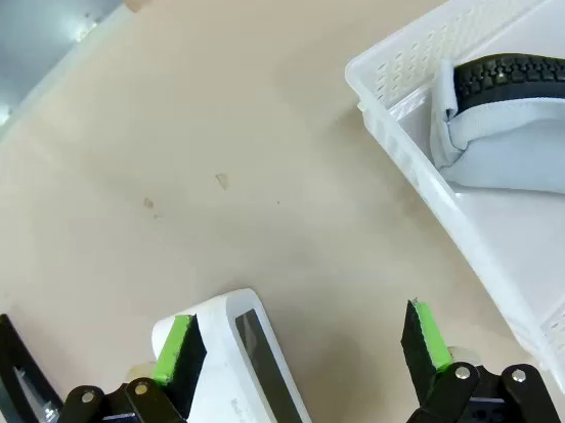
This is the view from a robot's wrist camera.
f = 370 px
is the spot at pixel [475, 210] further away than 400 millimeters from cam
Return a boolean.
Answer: False
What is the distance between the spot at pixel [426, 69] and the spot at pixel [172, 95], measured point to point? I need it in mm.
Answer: About 190 millimeters
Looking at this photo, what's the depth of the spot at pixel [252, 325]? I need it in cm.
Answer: About 20.9 centimeters
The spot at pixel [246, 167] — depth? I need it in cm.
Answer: About 25.7 centimeters
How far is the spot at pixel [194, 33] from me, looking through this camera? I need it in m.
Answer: About 0.279 meters
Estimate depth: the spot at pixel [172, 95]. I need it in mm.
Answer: About 274 millimeters
